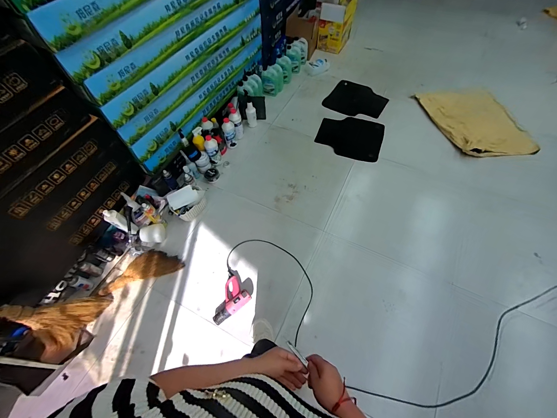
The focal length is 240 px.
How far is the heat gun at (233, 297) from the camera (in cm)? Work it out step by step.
Opposite edges: (236, 271), (216, 324)
True span ≈ 32.4 cm
Apparent span = sqrt((236 - 216)^2 + (324 - 271)^2) = 57 px
Depth = focal length * true span / apparent span = 240 * 32.4 / 57 = 136.4 cm
